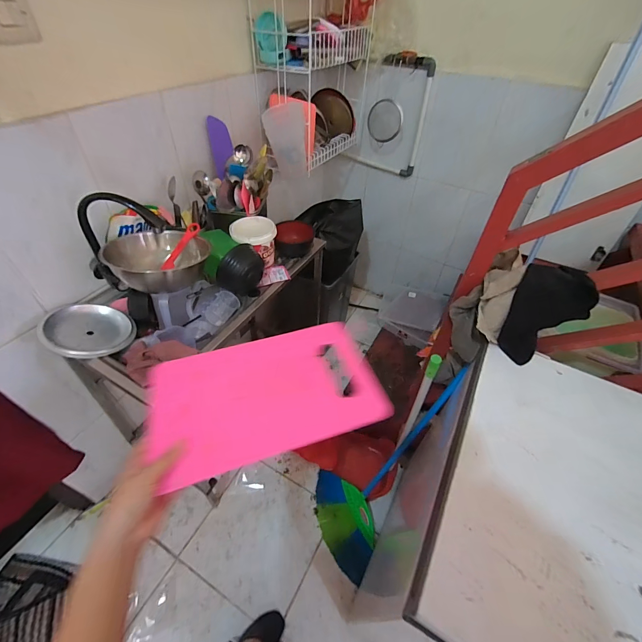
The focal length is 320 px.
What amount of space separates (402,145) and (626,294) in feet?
3.26

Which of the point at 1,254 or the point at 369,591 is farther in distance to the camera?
the point at 369,591

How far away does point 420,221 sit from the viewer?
5.359 ft

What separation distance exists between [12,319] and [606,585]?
3.860 feet

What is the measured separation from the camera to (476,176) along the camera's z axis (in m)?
1.37

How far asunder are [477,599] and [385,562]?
2.610ft

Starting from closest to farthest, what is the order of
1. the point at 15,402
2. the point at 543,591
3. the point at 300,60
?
the point at 543,591 → the point at 15,402 → the point at 300,60

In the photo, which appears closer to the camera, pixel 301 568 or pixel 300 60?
pixel 300 60

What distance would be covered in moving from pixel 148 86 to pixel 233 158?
0.28m

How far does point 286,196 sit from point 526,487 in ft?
4.44

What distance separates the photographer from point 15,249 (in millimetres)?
676

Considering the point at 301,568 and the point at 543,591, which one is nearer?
the point at 543,591

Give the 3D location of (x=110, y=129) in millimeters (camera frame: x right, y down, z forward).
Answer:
(-487, -443, 746)

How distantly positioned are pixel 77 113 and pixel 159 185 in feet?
0.75

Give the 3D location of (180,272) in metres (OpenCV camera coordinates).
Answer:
(-0.338, -0.117, 0.775)

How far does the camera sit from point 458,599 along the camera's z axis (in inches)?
16.20

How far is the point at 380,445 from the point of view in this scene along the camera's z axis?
1.35m

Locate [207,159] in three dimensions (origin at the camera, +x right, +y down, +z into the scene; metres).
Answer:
(-0.359, -0.509, 1.015)

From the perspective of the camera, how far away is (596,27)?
977 mm

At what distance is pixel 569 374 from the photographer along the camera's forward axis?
0.66 metres

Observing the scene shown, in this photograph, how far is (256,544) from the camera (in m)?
1.14

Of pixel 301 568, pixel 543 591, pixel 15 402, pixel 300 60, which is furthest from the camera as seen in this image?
pixel 301 568

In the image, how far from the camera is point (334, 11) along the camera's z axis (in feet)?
4.00
